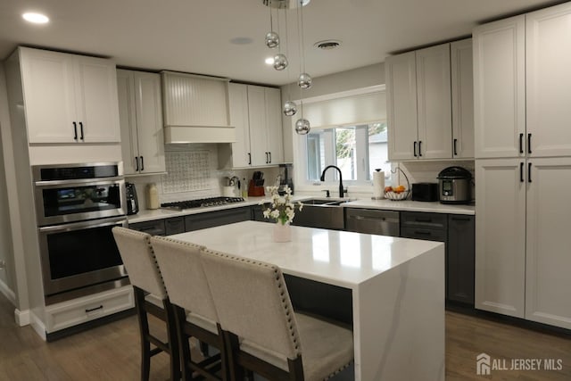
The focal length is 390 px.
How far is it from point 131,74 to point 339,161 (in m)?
2.62

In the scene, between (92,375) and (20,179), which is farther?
(20,179)

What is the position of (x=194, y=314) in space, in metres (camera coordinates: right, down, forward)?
(-0.50, 0.67, 2.13)

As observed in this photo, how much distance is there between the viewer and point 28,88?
307 cm

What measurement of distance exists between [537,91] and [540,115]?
0.18 metres

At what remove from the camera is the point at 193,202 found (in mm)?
4363

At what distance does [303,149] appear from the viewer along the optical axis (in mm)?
5426

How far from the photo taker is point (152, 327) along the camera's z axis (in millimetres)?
3428

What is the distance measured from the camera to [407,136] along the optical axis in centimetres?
388

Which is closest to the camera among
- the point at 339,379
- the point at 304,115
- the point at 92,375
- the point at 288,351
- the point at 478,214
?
the point at 288,351

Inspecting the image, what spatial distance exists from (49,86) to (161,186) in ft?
5.36

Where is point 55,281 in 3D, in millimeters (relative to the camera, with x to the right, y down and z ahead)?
(-1877, 743, 3211)

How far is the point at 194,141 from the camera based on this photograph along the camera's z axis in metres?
4.35

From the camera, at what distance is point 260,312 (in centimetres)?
155

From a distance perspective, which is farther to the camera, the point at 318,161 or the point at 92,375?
the point at 318,161

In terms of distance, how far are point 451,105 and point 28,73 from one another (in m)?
3.56

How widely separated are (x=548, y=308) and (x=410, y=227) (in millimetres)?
1183

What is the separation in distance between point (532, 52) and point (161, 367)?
11.4ft

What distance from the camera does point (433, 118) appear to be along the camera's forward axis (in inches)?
146

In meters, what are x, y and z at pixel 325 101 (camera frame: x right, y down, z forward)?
(0.51, -1.14, 5.02)

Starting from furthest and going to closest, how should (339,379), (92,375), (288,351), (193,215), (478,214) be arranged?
1. (193,215)
2. (478,214)
3. (92,375)
4. (339,379)
5. (288,351)

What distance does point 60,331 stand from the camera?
3275mm

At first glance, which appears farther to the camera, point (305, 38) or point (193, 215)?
point (193, 215)
